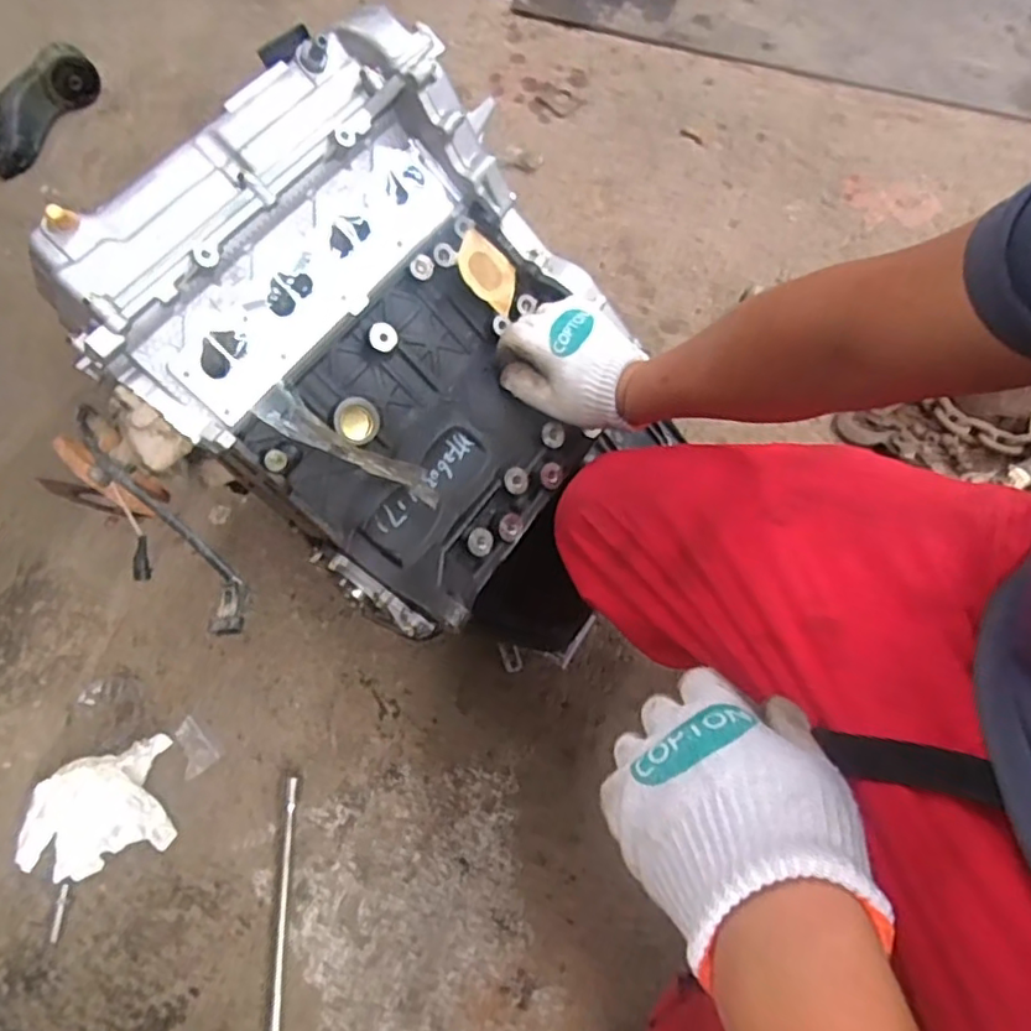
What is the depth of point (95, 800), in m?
0.70
